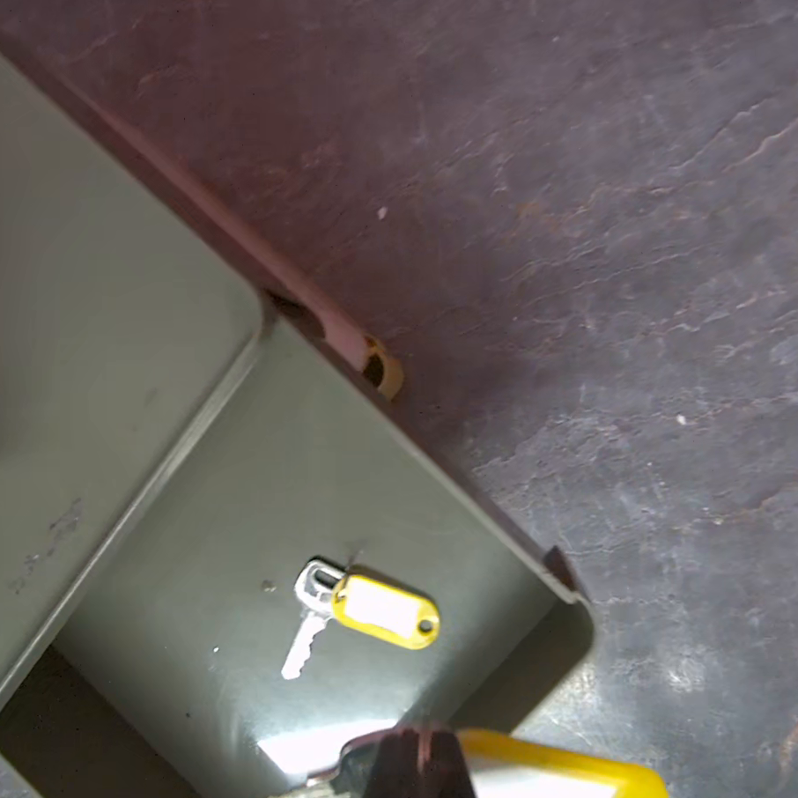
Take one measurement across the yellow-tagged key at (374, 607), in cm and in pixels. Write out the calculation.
Physical size ≈ 5.0 cm
Edges: (332, 591), (438, 632)
Apparent size = √((438 − 332)² + (632 − 591)²) = 114 px
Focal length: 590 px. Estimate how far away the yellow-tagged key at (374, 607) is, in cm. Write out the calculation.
Depth = focal length × physical size ÷ apparent size = 590 × 5.0 ÷ 114 = 25.9 cm
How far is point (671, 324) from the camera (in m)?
0.378
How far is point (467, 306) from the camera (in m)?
0.396
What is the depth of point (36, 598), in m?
0.215
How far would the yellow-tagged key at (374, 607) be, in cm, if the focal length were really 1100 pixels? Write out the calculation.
Depth = focal length × physical size ÷ apparent size = 1100 × 5.0 ÷ 114 = 48.2 cm
